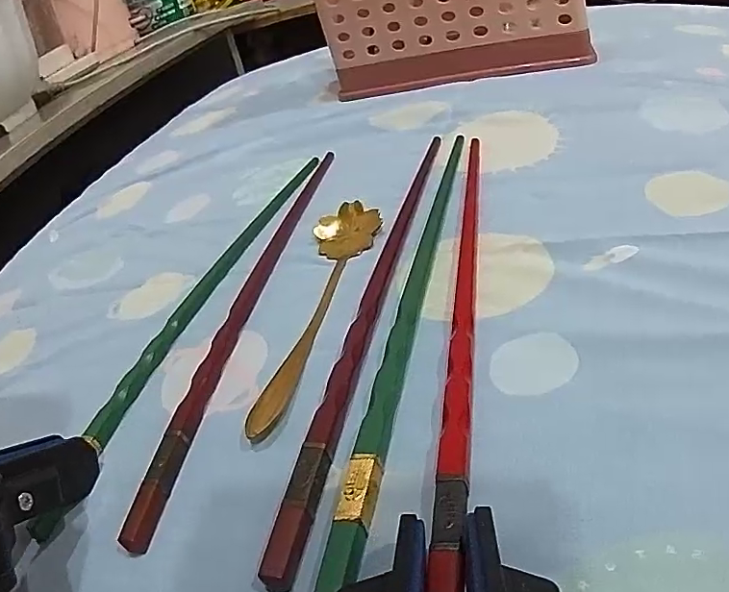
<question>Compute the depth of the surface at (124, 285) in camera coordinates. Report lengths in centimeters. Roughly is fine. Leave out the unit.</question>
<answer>28</answer>
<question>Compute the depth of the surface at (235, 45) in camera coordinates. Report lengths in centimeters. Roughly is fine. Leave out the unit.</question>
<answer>85</answer>
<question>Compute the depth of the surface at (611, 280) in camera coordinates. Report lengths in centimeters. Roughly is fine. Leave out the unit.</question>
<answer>18</answer>
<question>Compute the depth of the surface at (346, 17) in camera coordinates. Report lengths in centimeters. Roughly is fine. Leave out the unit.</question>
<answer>39</answer>
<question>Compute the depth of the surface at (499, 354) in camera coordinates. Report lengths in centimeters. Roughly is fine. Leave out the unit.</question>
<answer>17</answer>
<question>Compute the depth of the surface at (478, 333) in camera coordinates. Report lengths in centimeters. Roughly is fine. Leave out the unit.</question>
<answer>18</answer>
